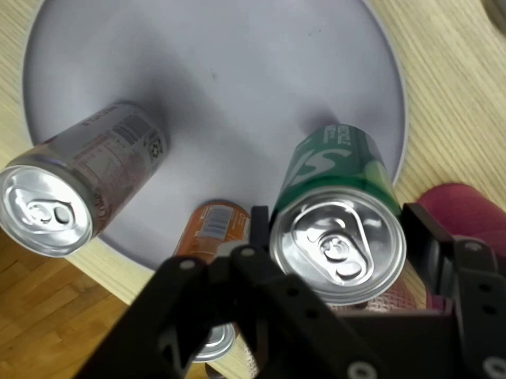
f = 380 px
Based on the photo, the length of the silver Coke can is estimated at 10.8 cm.
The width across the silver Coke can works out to 5.2 cm.
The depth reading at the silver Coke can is 20.3 cm.
